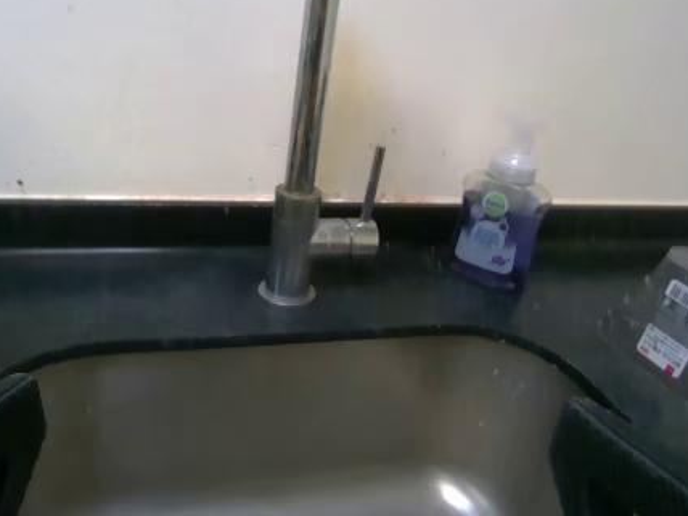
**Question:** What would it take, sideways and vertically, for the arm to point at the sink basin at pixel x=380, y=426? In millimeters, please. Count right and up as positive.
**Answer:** (67, -286)

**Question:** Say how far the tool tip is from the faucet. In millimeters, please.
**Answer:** 318

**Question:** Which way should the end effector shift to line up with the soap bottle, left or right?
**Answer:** right

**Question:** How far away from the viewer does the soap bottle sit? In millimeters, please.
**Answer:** 487

